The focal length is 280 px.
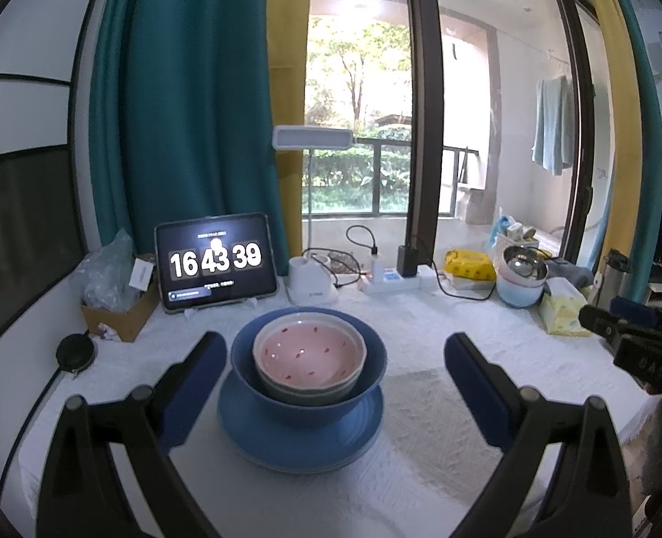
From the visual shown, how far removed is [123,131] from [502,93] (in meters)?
2.688

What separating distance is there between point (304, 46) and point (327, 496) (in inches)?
27.89

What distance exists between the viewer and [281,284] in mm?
623

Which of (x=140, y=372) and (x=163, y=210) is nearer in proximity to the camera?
(x=140, y=372)

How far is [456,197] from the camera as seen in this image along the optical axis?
2289mm

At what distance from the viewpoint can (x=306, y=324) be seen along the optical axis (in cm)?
33.8

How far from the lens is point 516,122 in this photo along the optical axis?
6.018 ft

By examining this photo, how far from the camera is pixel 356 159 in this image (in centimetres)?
203.0

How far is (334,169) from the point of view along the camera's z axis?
2055 mm

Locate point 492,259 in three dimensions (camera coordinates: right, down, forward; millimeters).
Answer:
(452, -24, 684)

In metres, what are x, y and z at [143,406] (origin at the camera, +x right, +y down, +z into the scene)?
(-0.057, 0.042, 0.062)

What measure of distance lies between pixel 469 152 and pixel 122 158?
2509mm

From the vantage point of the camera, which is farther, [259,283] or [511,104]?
[511,104]

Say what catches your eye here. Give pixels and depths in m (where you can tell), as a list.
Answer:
- cardboard box [118, 310]: 0.364 m
- dark blue bowl [310, 403]
- blue plate [300, 448]: 0.250 m

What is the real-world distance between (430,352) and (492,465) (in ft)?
0.736

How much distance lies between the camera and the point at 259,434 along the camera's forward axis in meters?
0.258

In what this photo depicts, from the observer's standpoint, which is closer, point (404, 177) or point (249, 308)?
point (249, 308)

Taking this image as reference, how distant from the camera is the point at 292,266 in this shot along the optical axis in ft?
1.878
